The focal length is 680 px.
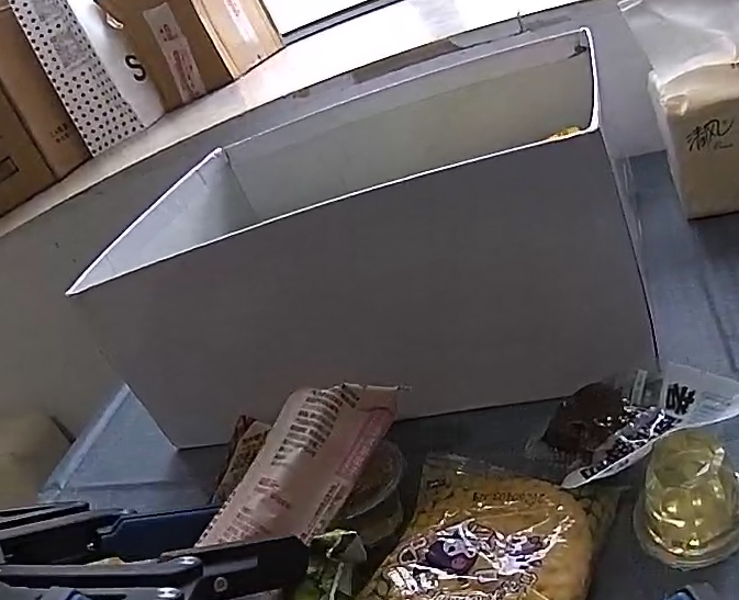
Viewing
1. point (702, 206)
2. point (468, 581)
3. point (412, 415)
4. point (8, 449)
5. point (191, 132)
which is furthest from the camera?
point (8, 449)

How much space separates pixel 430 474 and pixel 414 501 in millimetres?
19

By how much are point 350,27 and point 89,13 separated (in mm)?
371

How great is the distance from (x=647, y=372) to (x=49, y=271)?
2.232 ft

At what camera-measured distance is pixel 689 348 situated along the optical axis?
0.289 metres

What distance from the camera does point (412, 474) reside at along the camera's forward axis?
0.298 metres

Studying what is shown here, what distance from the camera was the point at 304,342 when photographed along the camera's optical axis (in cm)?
32.1

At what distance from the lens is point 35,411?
0.906 metres

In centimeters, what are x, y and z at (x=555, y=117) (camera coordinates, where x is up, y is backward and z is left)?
(12.2, -42.1, -12.0)

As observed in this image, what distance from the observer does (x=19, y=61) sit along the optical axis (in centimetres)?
84.4

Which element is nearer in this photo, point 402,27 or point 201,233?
point 201,233

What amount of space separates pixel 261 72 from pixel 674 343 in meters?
0.674

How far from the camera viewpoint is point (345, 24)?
0.978 meters

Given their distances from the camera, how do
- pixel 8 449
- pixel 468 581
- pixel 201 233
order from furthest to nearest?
pixel 8 449 > pixel 201 233 > pixel 468 581

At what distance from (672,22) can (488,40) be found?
15.5 centimetres

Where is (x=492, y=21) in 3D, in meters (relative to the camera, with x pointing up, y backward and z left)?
(0.216, -0.483, -0.092)

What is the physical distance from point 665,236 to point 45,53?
0.870 meters

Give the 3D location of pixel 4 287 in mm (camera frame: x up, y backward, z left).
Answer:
(29, -775, 463)

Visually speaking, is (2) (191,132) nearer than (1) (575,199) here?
No

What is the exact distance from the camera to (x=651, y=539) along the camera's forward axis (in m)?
0.212

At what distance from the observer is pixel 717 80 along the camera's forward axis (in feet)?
1.138

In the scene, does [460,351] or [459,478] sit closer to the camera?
[459,478]

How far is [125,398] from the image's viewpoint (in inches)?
19.42
